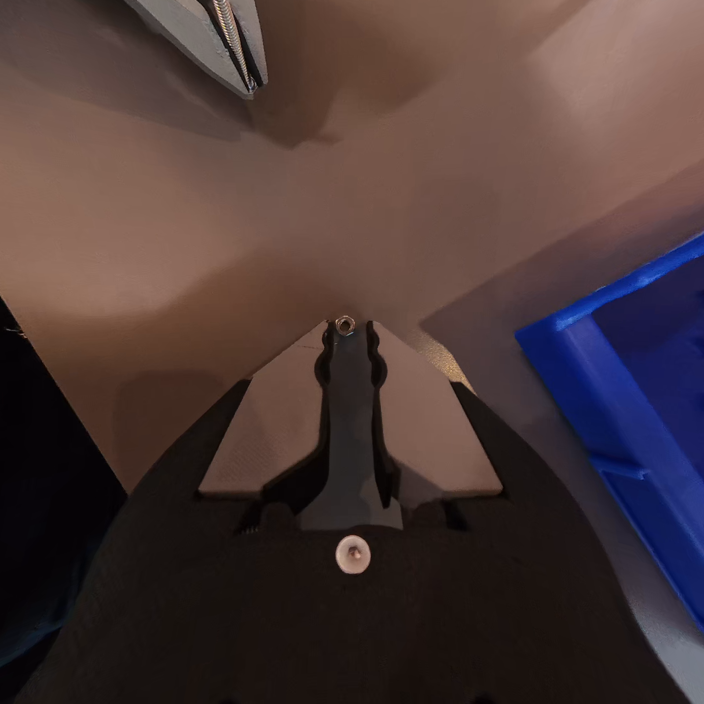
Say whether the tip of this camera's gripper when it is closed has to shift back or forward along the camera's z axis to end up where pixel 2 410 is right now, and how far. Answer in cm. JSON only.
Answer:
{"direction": "forward", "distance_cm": 4.7}

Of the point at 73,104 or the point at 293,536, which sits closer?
the point at 293,536

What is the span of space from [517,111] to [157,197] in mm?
215

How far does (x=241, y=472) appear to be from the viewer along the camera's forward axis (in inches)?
2.64

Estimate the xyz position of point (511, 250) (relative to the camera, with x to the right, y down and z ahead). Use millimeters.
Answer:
(90, -57, 167)

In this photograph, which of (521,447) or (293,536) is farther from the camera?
(521,447)

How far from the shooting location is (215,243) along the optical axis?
159mm

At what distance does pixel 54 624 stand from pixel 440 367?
0.427m

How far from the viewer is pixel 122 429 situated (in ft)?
0.475

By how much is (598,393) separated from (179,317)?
0.188 metres

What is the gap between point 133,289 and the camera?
0.505 feet

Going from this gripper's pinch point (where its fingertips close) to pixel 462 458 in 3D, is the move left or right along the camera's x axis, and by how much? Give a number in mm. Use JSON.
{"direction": "right", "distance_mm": 27}

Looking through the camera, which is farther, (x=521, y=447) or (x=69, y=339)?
(x=69, y=339)

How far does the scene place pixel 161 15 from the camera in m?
0.117

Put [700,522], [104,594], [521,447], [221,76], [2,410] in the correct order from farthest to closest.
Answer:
[2,410] > [221,76] > [700,522] > [521,447] > [104,594]

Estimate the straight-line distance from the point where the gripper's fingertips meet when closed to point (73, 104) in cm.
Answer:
19.8

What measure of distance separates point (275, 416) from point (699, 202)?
269 millimetres

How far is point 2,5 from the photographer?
17.0 cm

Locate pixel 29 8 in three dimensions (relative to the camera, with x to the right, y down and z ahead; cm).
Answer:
(-18.6, -19.8, 17.0)

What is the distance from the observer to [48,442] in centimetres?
21.9

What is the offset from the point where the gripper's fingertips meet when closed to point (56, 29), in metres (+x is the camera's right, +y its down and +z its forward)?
(-0.169, -0.171, 0.017)

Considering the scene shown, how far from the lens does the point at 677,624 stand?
0.145 m

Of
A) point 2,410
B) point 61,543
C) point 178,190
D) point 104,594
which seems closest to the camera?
point 104,594

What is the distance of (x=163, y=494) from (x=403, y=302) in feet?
0.433

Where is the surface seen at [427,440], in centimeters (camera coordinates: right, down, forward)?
(1.9, 2.3, 7.5)

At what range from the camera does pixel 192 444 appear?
2.89 inches

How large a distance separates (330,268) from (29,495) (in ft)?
0.870
